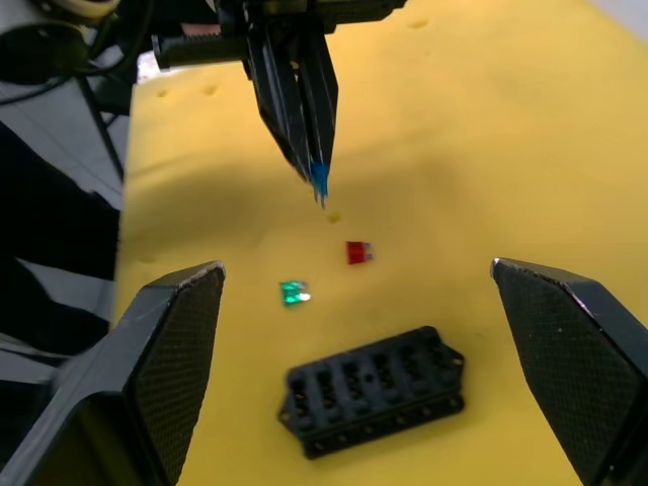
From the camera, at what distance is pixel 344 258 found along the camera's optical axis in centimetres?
29.4

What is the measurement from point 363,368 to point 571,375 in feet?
0.53

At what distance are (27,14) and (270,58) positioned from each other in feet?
0.61

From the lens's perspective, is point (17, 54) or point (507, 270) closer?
point (507, 270)

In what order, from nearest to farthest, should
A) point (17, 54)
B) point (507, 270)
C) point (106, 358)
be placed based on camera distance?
point (106, 358) → point (507, 270) → point (17, 54)

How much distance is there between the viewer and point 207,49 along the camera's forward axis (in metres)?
0.19

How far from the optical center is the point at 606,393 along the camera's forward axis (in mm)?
64

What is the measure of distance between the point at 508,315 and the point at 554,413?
0.03 metres

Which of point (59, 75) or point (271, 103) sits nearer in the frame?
point (271, 103)

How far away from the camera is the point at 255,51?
0.18m

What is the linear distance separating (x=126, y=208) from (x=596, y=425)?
392 millimetres

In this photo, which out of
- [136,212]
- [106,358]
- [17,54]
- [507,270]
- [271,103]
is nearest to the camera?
[106,358]

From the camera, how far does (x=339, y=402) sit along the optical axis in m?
0.21

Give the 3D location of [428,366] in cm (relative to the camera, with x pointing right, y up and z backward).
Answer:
(5.8, -6.9, -21.8)

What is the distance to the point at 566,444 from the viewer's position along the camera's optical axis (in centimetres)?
7.5

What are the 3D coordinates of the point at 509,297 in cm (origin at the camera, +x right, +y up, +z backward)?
(4.6, -1.4, -9.8)

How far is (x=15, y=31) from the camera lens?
0.810 feet

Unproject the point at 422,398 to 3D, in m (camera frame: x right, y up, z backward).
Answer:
(0.052, -0.083, -0.209)

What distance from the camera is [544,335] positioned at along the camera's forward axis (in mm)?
82

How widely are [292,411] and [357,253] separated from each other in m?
0.12

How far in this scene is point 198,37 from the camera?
185 millimetres

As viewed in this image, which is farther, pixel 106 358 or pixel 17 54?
pixel 17 54
